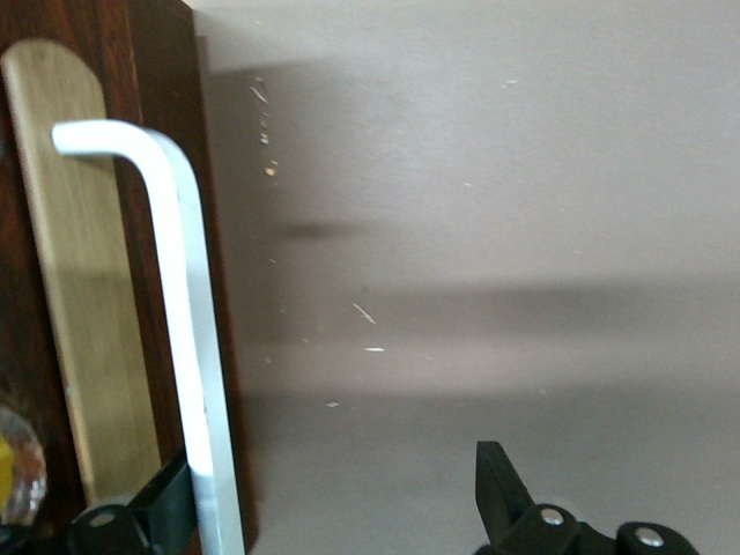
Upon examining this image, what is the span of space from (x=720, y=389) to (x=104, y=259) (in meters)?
0.305

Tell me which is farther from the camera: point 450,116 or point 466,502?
point 466,502

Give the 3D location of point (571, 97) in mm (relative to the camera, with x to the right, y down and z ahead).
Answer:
(103, -96, 231)

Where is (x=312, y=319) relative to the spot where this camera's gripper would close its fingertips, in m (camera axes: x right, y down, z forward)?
(-0.027, -0.039, 0.114)

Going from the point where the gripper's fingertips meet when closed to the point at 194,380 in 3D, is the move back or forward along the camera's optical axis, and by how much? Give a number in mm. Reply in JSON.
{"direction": "back", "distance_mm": 41}

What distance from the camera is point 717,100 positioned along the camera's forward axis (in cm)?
22.1

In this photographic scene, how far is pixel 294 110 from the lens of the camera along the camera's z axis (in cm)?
25.6

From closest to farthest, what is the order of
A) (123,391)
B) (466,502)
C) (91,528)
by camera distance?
(91,528) < (123,391) < (466,502)

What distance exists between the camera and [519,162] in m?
0.242

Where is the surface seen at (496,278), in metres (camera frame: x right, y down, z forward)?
(0.070, -0.003, 0.255)

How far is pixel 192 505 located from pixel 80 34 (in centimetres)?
15.6

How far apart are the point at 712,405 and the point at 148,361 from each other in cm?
28.7

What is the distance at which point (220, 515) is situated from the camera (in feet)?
0.430

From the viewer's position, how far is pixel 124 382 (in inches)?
5.90

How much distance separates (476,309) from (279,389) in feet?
0.447

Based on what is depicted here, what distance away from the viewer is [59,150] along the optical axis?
0.434 feet

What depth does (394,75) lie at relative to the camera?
0.800 ft

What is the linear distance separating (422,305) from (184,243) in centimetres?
16.7

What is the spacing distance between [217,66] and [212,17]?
1.03 inches

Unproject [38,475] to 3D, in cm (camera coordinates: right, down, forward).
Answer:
(-10.1, 5.8, 13.4)

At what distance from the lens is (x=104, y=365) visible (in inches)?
5.64

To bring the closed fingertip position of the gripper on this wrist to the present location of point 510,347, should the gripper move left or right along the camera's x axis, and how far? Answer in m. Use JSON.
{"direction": "right", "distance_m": 0.090}

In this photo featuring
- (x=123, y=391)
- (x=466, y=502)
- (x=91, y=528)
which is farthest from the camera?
(x=466, y=502)

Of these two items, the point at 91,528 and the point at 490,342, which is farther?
the point at 490,342

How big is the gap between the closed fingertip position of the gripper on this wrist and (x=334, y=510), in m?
0.167

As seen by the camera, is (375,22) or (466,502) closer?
(375,22)

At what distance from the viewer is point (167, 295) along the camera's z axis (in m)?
0.122
